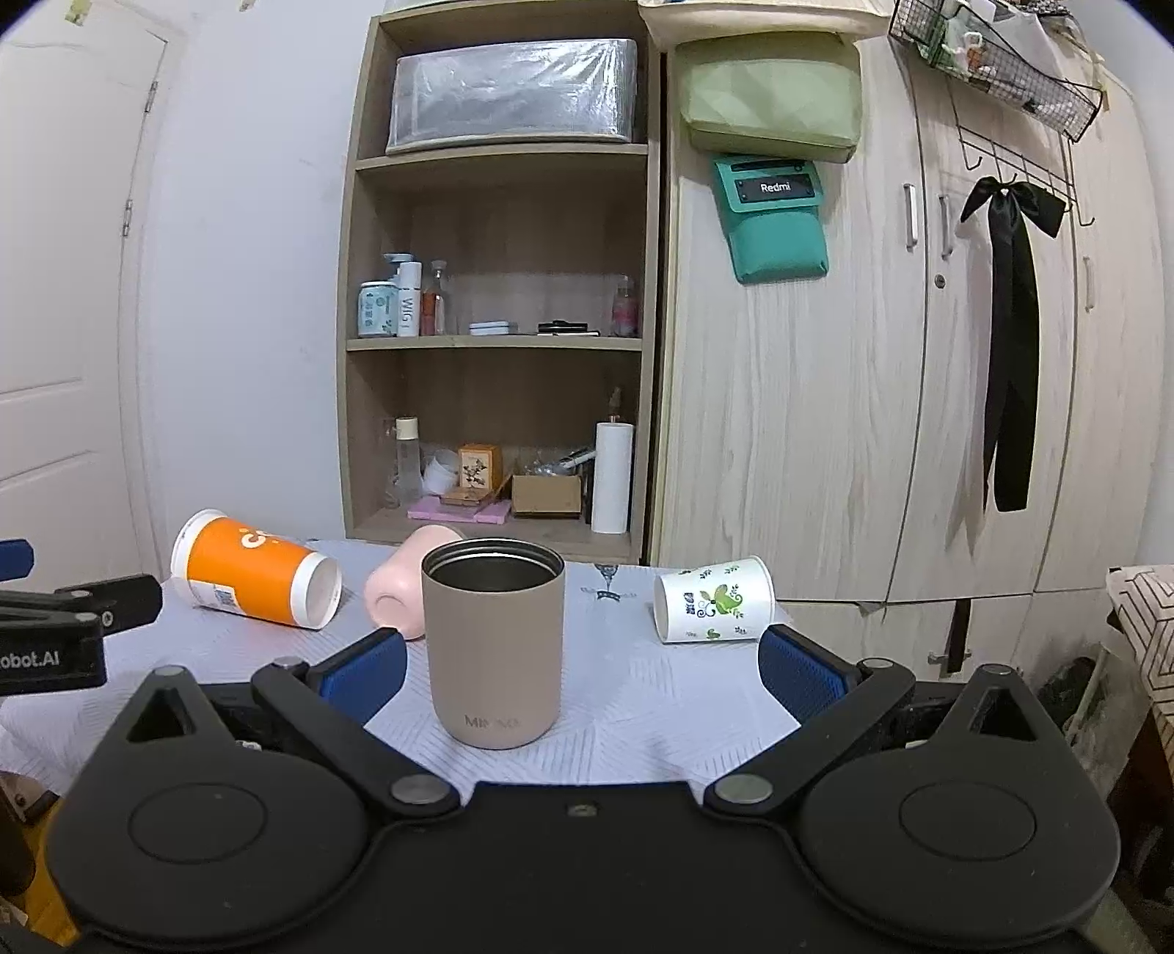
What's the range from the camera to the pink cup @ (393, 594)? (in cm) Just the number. 36.7
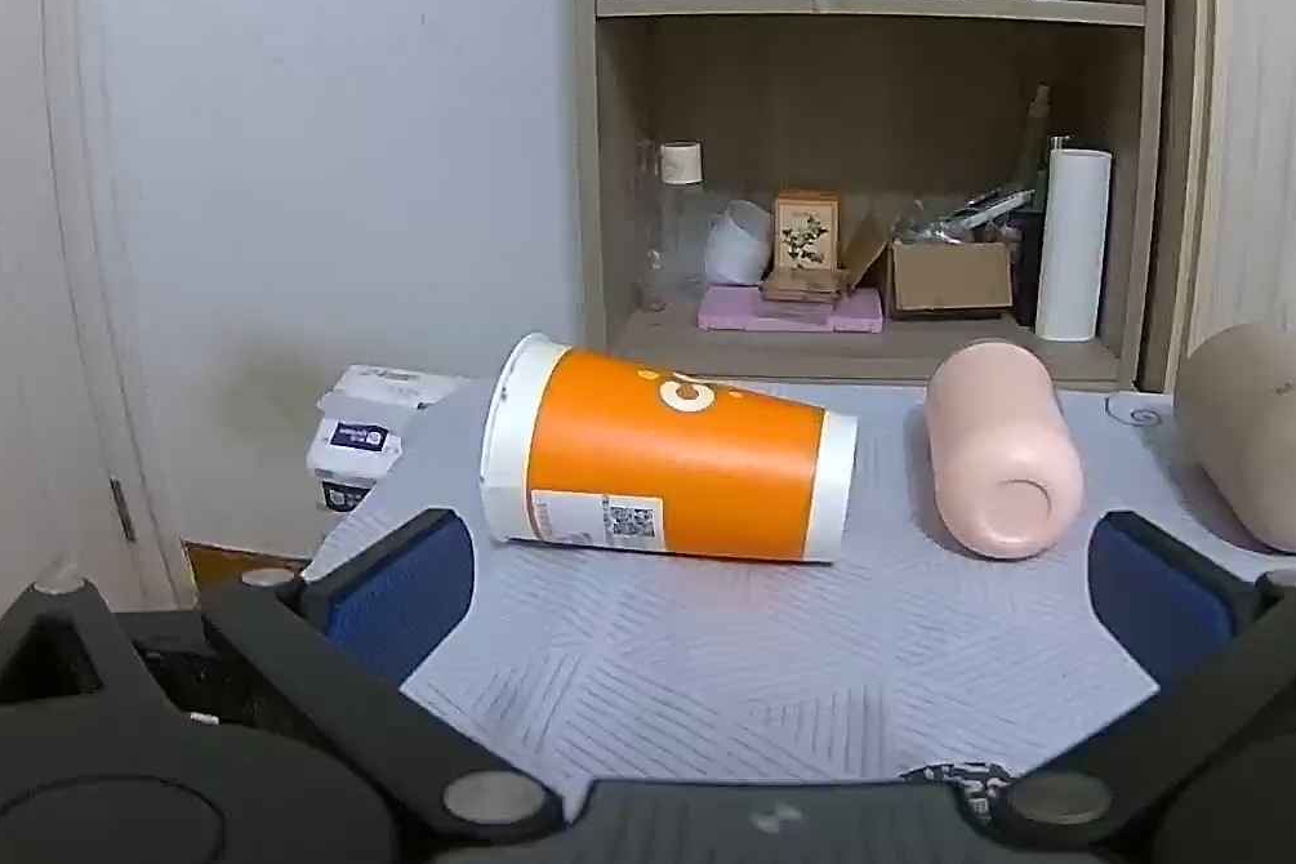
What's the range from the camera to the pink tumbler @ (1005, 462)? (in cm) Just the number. 35.6
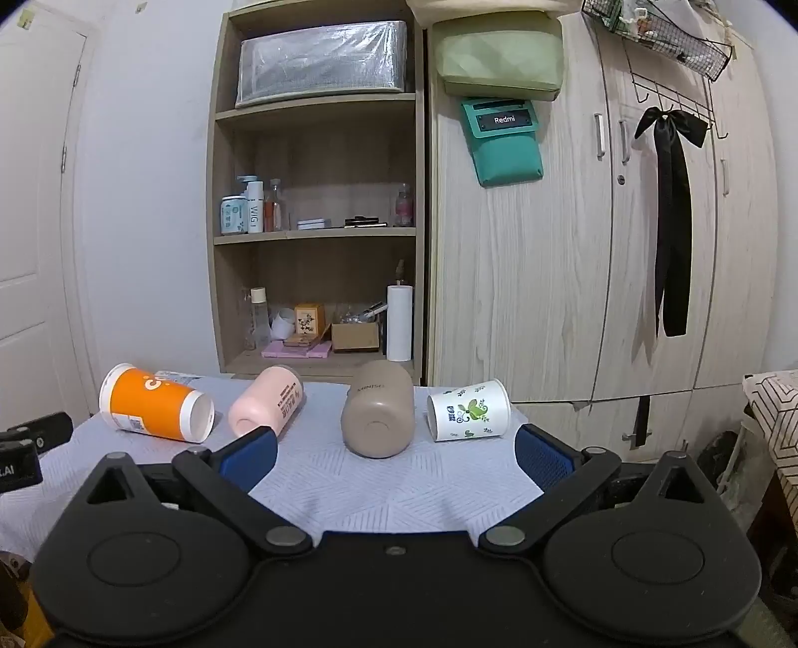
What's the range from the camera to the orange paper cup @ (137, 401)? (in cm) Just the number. 34.4
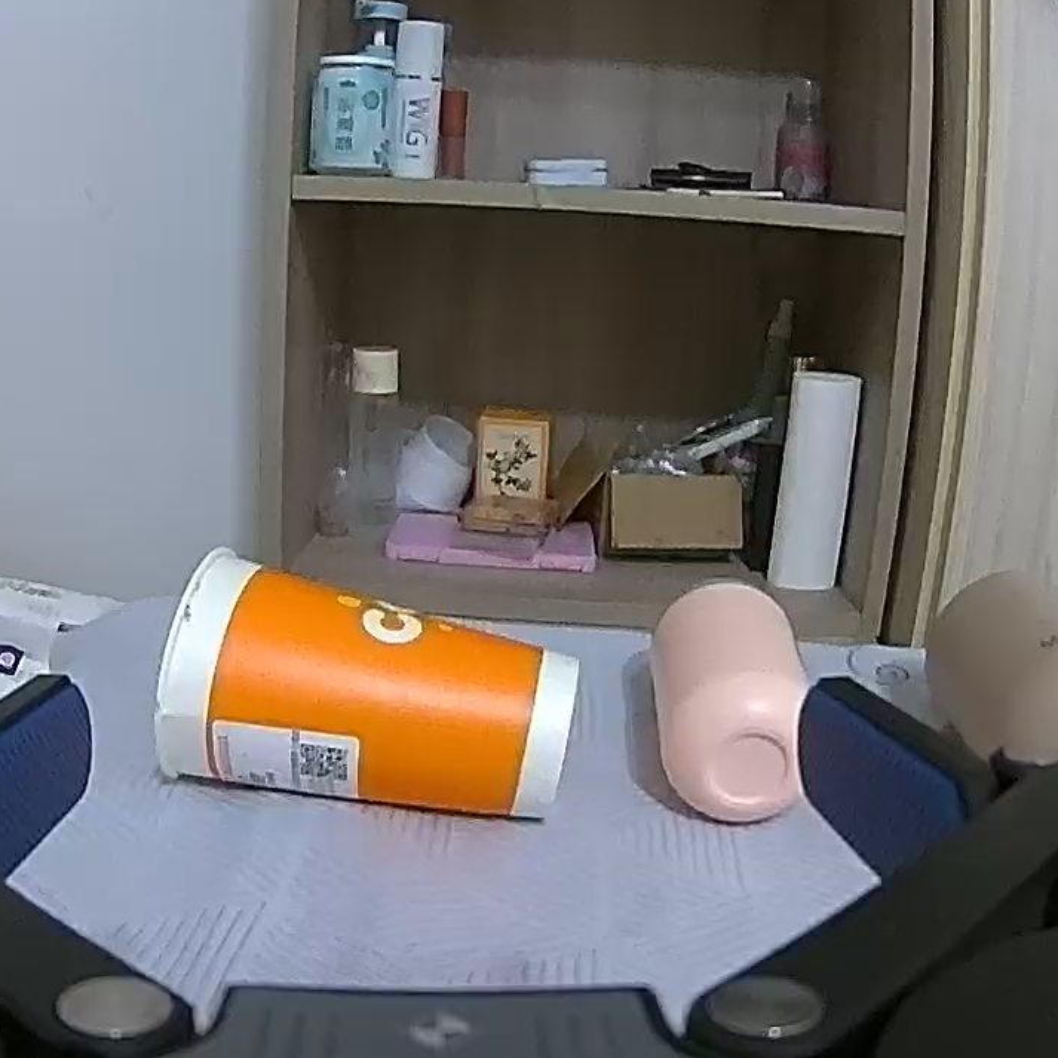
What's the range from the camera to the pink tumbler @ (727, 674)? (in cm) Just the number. 37.2
